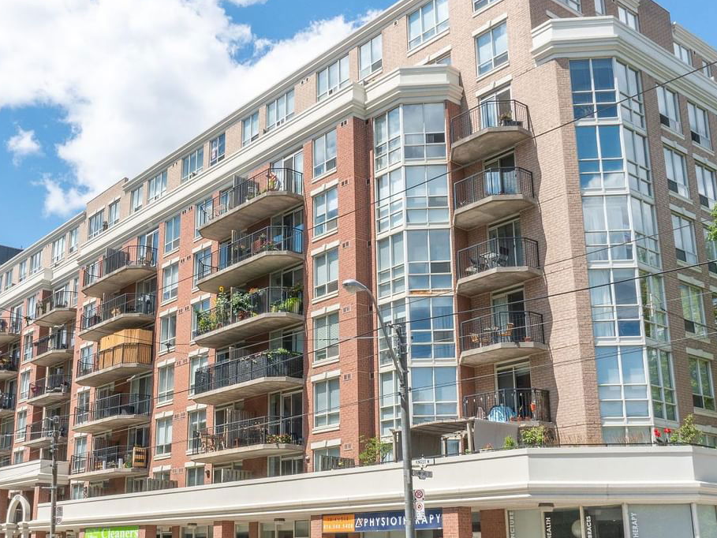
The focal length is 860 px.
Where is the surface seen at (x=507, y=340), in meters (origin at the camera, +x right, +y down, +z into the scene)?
(5.48, 2.64, 31.92)

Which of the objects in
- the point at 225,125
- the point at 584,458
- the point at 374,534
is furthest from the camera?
the point at 225,125

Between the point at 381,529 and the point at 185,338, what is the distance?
19099 millimetres

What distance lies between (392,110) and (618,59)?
928cm

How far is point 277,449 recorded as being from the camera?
3715 centimetres

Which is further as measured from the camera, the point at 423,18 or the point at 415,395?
the point at 423,18

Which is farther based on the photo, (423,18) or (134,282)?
(134,282)

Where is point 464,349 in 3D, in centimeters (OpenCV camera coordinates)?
(411, 311, 3347)

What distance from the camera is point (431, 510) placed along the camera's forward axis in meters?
28.6

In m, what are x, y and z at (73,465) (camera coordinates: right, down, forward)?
(-17.46, 12.00, 51.85)

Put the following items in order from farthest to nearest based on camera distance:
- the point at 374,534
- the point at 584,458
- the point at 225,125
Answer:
the point at 225,125 > the point at 374,534 > the point at 584,458

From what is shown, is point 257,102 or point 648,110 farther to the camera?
point 257,102

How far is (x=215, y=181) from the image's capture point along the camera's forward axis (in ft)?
149

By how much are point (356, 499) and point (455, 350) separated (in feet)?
23.1

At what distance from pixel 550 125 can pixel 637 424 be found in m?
11.4

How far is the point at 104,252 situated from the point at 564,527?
3635cm

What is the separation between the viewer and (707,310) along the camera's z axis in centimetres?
3495

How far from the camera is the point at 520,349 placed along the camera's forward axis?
31.3 meters

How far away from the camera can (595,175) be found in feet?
107

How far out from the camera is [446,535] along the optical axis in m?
27.9

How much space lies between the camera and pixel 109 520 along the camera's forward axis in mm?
44200

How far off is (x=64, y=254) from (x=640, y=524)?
46.8 meters

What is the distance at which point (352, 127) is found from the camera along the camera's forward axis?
38.0 metres
